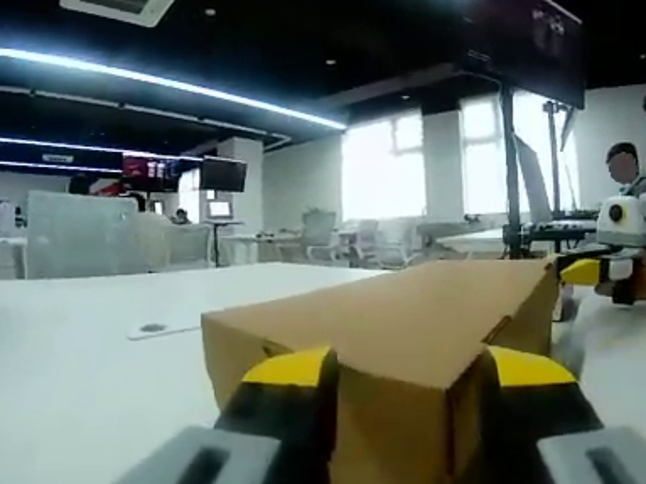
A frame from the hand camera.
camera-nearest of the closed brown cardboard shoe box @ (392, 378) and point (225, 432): point (225, 432)
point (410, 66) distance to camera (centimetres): 386
